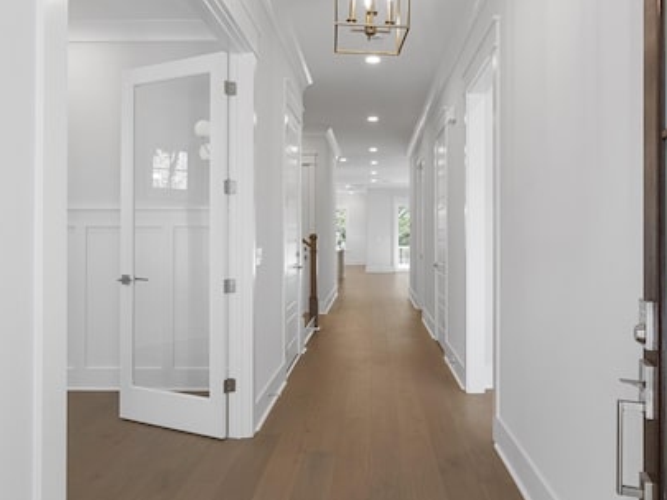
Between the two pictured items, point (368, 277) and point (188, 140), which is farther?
point (368, 277)

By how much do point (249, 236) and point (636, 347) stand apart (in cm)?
221

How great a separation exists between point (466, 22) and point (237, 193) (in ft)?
6.78

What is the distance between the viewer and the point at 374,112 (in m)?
6.74

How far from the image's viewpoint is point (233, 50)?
10.1ft

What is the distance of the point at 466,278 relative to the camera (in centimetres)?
394

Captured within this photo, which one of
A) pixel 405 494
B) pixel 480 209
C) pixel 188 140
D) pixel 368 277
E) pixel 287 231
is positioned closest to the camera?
pixel 405 494

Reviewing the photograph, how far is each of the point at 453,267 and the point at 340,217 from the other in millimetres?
12994

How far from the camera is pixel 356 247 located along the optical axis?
56.9 ft

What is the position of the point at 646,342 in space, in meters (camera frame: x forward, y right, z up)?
(0.98, 0.61, -0.18)

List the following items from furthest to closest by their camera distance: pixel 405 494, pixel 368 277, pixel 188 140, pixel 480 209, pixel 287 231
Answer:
pixel 368 277 > pixel 287 231 > pixel 480 209 > pixel 188 140 > pixel 405 494

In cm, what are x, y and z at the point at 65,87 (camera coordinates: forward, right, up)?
(120, -60, 36)

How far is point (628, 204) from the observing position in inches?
56.4

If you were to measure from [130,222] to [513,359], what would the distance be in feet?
8.02

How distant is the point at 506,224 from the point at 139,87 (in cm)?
242

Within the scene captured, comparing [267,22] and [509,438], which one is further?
[267,22]

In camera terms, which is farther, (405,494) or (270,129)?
(270,129)

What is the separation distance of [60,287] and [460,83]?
3.48 m

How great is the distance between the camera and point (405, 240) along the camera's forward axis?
1745 cm

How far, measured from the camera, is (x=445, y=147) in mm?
4810

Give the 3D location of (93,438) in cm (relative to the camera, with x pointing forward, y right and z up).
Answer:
(320, -139, -109)

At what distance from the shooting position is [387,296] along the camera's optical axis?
9832 millimetres

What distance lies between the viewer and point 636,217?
139cm
